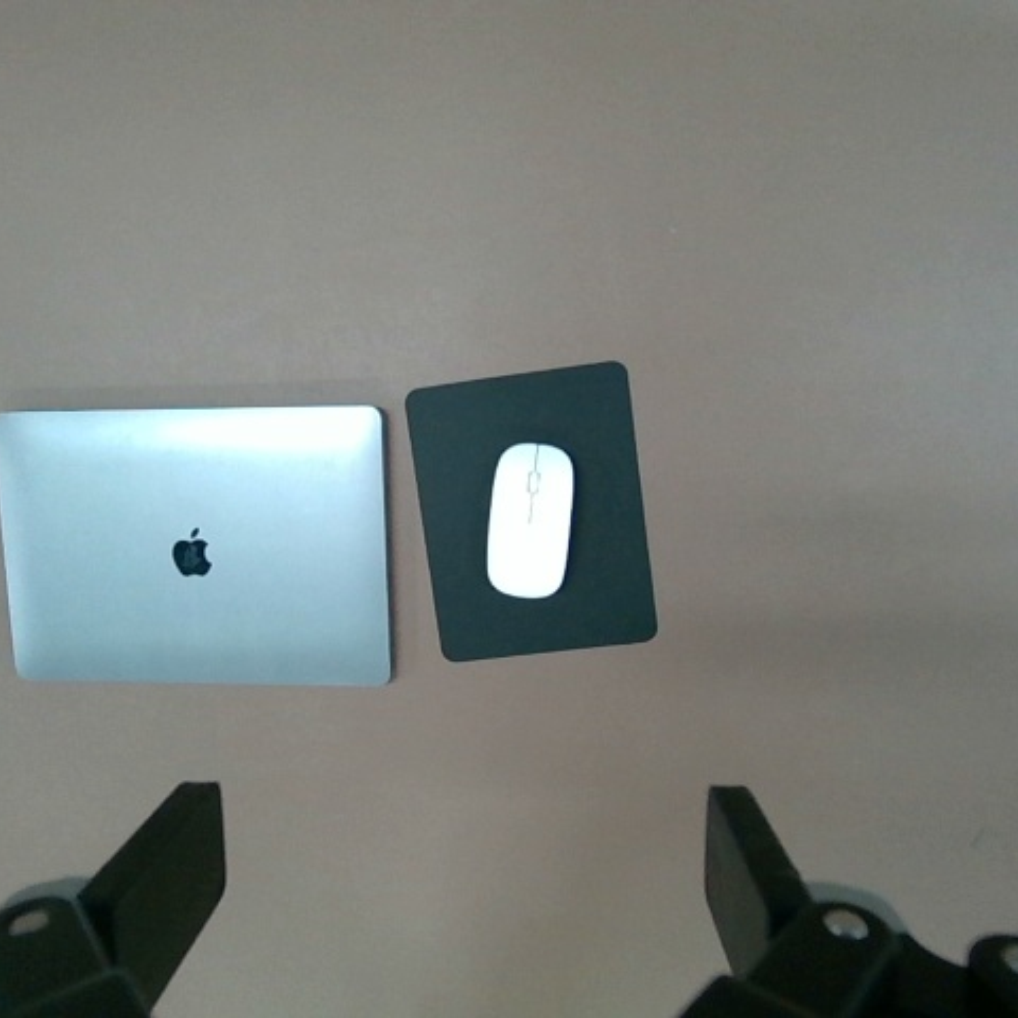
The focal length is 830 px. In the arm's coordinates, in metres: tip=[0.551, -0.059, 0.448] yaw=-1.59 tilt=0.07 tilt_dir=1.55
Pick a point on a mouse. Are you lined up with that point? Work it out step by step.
Mouse: pixel (533, 518)
Where the gripper would land: (544, 551)
Offset right in the picture ≈ -0.008 m
Offset up in the picture ≈ 0.024 m
Picture right, in the arm's axes = (cos(yaw), sin(yaw)) = (cos(-1.59), sin(-1.59)) = (-0.019, -1.000)
Picture up, in the arm's axes = (-sin(yaw), cos(yaw)) = (1.000, -0.019)
Move = offset right × picture right + offset up × picture up = -0.008 × (-0.019, -1.000) + 0.024 × (1.000, -0.019) = (0.024, 0.008) m
Goal = tip + move = (0.551, -0.059) + (0.024, 0.008) = (0.575, -0.051) m
Distance to move = √(0.024² + 0.008²) = 0.025 m
Lined up (within 0.02 m)? 0.025 ≥ 0.02, so no
